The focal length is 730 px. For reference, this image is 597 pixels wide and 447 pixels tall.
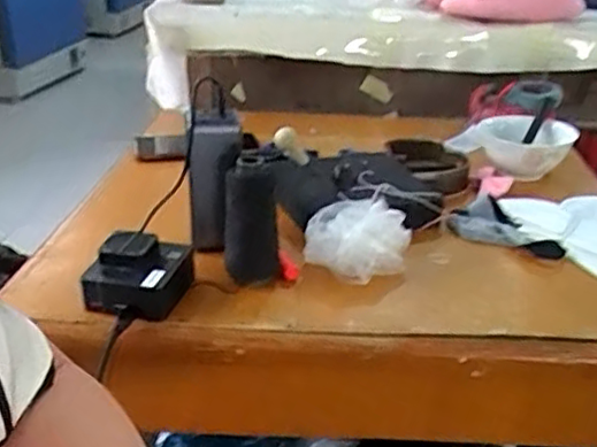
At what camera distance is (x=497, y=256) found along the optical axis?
708 mm

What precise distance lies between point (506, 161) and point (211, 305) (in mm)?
436

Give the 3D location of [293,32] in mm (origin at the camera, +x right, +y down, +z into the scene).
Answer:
(-6, -295, 1133)

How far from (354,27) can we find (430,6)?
16.0cm

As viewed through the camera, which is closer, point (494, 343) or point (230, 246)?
point (494, 343)

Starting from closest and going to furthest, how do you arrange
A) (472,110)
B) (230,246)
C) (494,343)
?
(494,343) → (230,246) → (472,110)

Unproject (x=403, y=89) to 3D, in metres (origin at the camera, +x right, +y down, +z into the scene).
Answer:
(0.167, -0.215, 1.155)

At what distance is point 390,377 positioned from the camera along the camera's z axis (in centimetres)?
58.5

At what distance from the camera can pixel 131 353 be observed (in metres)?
0.595

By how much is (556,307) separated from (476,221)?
0.164 m

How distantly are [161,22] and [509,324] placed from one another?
769 mm

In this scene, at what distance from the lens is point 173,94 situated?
1.165 metres

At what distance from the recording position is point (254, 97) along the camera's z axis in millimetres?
1163

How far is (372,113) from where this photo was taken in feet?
3.811

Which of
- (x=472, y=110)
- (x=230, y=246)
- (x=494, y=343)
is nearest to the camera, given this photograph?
(x=494, y=343)

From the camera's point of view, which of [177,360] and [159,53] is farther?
[159,53]

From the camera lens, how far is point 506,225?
0.746m

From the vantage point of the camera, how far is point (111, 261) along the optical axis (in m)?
0.615

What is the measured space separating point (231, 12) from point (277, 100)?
0.149 m

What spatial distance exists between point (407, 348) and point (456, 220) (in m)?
0.220

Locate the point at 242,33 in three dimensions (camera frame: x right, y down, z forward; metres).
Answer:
(-0.084, -0.288, 1.121)

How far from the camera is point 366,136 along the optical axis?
1.111 metres

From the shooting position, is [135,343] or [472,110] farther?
[472,110]
